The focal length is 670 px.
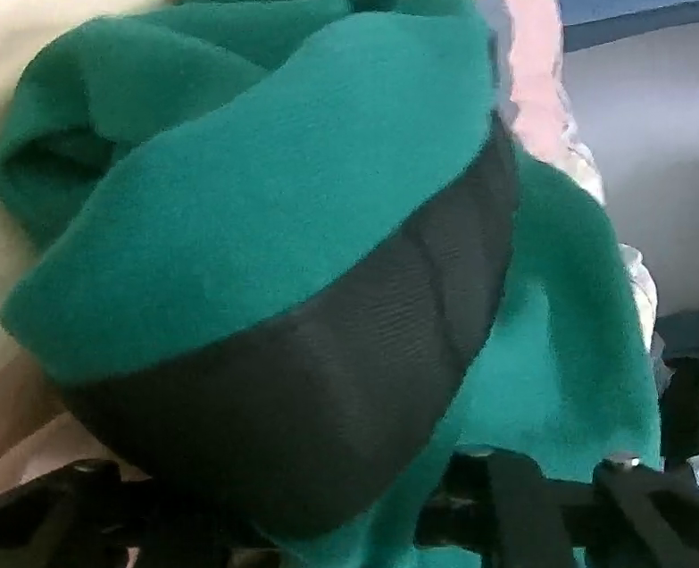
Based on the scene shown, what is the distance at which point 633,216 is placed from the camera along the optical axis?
237.0 centimetres

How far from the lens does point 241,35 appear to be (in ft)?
0.489

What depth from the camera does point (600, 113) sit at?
222.5 cm

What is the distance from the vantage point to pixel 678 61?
1.992 meters

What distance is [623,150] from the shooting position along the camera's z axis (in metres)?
2.258

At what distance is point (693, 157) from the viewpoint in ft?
7.025
